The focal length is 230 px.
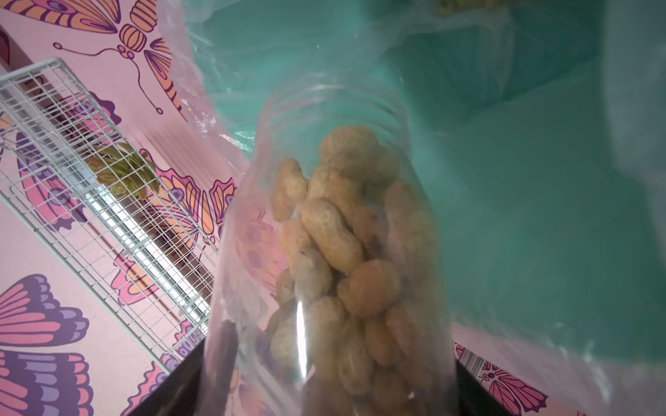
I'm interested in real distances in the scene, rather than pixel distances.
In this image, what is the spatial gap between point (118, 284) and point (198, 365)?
38.5 cm

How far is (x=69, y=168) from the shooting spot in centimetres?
29.6

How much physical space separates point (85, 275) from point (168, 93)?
0.946 ft

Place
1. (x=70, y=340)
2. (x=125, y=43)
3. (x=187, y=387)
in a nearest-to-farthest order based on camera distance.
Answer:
(x=187, y=387) → (x=70, y=340) → (x=125, y=43)

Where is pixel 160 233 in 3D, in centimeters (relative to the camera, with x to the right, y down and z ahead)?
(-25.0, 4.3, 36.4)

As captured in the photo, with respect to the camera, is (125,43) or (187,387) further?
(125,43)

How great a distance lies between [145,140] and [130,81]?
9.1 cm

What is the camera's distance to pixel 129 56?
1.242 feet

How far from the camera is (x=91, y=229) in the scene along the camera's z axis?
0.339m

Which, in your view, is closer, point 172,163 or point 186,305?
point 186,305

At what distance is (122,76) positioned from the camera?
371 mm

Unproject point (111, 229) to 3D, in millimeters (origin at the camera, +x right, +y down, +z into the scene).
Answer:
(-279, 32, 311)

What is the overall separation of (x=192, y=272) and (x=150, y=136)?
0.717 ft

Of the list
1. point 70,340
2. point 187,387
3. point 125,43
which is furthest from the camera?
point 125,43

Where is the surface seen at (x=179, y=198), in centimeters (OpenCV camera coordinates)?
(-23.7, -0.9, 39.0)

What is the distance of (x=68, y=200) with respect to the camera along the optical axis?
33.1 cm

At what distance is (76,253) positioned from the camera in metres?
0.329

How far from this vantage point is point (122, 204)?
12.78 inches

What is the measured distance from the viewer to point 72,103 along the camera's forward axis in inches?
13.26

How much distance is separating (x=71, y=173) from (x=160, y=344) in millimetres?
255

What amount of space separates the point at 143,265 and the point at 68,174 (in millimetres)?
139

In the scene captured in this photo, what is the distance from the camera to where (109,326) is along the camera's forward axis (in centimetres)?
33.4

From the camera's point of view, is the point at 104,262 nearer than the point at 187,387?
No
